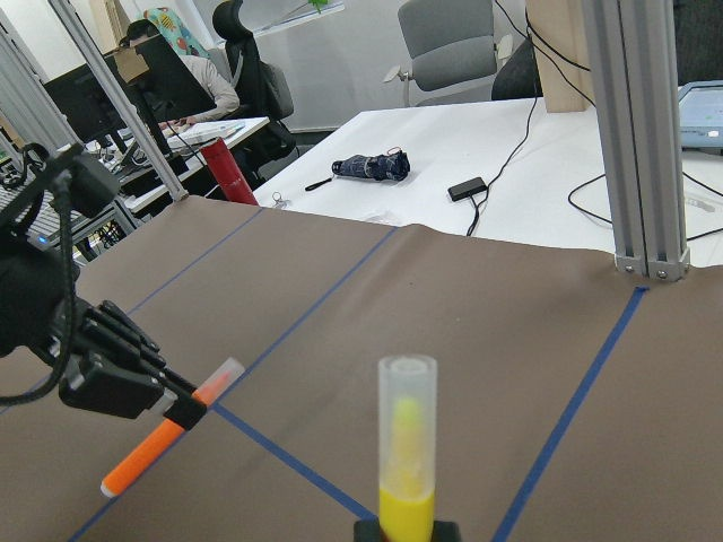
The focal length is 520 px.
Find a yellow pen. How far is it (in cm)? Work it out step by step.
Position in the image: (408, 377)
Edges: (380, 448), (434, 448)
Size in pixels = 434 − 380 = 54 px
True size ≈ 1.5 cm
Distance = focal length × true size / size in pixels = 520 × 1.5 / 54 = 14.4 cm
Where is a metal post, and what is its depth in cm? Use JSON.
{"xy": [630, 34], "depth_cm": 42.5}
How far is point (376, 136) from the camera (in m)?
1.55
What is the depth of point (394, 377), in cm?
14.0
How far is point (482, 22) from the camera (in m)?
2.38
